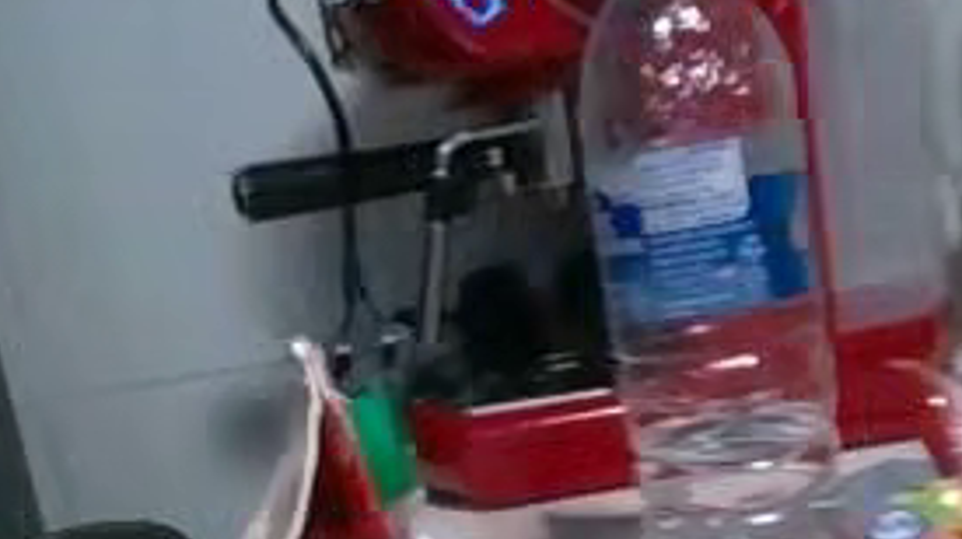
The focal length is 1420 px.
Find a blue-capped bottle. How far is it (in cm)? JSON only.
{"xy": [694, 148], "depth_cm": 38.7}
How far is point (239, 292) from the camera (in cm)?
82.7
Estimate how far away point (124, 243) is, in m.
0.815
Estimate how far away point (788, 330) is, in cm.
40.1
